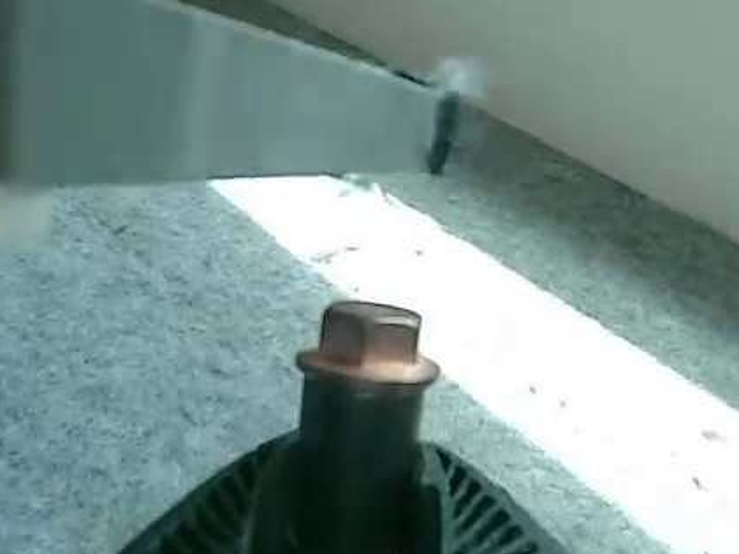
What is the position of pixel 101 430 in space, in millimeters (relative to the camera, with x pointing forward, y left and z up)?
(273, 91, -52)

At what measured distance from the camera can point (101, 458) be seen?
0.864 ft

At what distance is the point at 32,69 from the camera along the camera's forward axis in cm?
8.3

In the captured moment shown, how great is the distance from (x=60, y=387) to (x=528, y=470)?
171 millimetres

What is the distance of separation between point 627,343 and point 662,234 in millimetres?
121

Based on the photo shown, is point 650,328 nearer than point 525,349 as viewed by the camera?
No

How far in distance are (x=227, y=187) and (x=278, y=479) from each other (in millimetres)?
320

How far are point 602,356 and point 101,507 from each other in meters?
0.219

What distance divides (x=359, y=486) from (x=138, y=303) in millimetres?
237

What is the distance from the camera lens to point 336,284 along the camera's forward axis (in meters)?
0.364

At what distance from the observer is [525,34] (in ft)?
1.728

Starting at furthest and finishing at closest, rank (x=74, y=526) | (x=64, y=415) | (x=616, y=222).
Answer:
(x=616, y=222) → (x=64, y=415) → (x=74, y=526)

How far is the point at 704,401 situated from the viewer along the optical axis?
1.108ft

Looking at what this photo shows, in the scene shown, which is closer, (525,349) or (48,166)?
(48,166)

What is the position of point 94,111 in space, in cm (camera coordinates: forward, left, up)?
(8.9, 3.0, 1.8)

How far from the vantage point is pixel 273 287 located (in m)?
0.355

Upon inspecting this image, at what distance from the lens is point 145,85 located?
94 millimetres

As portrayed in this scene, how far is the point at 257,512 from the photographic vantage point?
10.8cm

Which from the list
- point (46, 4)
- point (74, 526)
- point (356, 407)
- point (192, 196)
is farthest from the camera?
point (192, 196)

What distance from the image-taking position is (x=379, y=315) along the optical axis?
4.58 inches

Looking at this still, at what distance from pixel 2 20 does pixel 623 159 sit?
0.469 meters

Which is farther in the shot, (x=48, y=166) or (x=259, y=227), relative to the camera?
(x=259, y=227)

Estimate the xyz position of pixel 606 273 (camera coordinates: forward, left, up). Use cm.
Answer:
(41.1, -12.4, 0.2)
